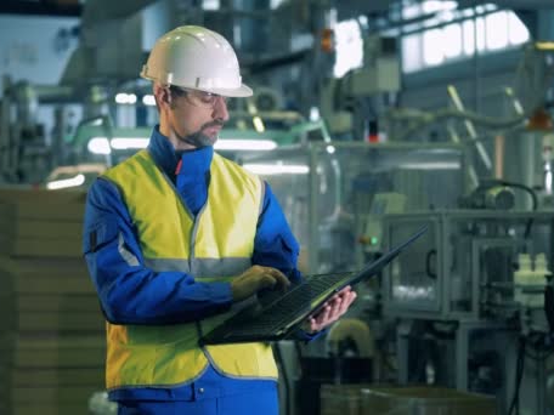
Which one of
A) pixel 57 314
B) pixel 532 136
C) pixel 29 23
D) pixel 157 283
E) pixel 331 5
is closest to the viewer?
pixel 157 283

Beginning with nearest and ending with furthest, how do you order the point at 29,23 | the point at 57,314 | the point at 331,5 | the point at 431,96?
the point at 57,314 < the point at 331,5 < the point at 431,96 < the point at 29,23

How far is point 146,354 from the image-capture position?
9.73 feet

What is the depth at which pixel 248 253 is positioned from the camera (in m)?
3.09

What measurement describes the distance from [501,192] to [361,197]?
1.34m

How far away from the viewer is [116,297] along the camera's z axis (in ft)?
9.52

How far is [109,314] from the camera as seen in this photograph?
2948mm

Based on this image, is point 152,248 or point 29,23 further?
point 29,23

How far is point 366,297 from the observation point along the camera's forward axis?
742cm

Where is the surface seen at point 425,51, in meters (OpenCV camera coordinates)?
(1.93, -2.02, 16.87)

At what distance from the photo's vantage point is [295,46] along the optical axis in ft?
56.3

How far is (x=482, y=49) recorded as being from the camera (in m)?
15.3

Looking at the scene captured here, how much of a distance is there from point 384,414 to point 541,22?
8499 mm

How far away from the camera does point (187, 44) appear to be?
3.15 m

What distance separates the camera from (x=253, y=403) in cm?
300

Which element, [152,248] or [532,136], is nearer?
[152,248]

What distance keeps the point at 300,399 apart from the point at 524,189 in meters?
1.93

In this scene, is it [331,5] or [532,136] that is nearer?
[532,136]

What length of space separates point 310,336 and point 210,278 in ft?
0.93

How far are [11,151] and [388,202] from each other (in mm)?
6162

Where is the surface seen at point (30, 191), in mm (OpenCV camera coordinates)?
(-1208, -81, 6420)

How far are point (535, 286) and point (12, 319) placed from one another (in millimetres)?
2505

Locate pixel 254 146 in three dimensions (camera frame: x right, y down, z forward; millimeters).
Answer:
(-137, -375, 7975)
